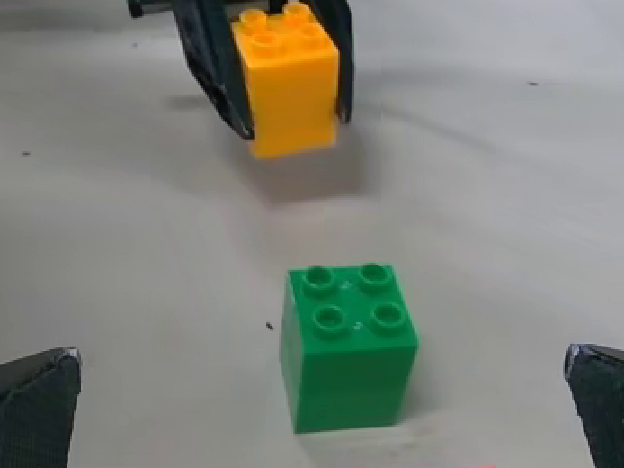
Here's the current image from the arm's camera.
Q1. Check whether the distance from the camera to the point at (329, 346) is below 4.1 inches. (Y/N)
A1. N.

Q2. Are the camera and the point at (349, 225) separated by more than 20 inches? (Y/N)
A2. N.

Q3. i need the depth for the point at (484, 261)
Give it in inches.
A3. Approximately 10.3 inches.

Q4. Distance to the point at (56, 103) exceeds distance to the point at (436, 458) by how much in inches?
A4. Looks like 4.3 inches.

Q5. So how far is the point at (484, 261) from the point at (312, 137) in inches?
A5. approx 3.0 inches

Q6. Which has the larger depth value, the point at (312, 137) or the point at (367, 161)?
A6. That would be the point at (367, 161).

